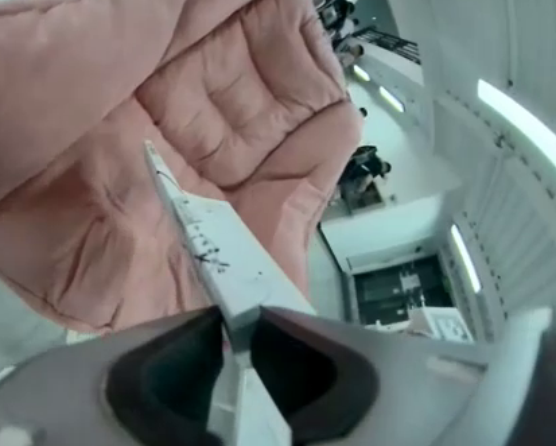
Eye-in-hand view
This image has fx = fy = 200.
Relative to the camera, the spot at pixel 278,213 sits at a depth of 0.44m.
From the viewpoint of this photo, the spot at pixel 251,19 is 0.31m away.
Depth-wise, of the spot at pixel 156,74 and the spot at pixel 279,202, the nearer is the spot at pixel 156,74.
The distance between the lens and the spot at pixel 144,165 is 0.30m.
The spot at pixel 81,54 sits 0.09m from the camera.
